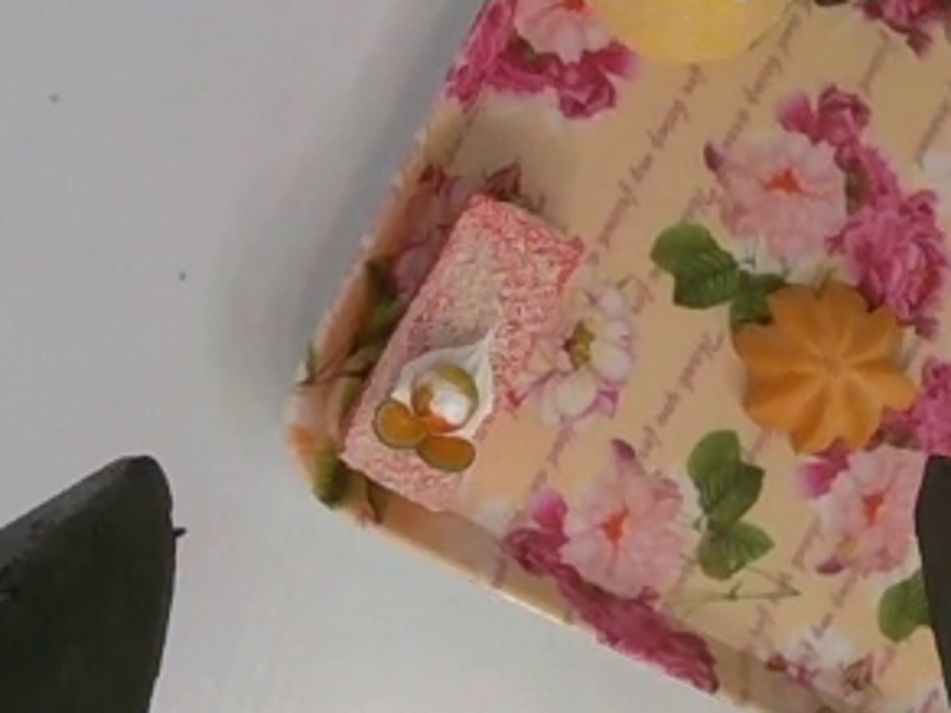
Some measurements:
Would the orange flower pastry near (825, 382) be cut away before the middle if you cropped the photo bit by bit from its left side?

no

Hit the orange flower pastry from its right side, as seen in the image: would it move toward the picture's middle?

yes

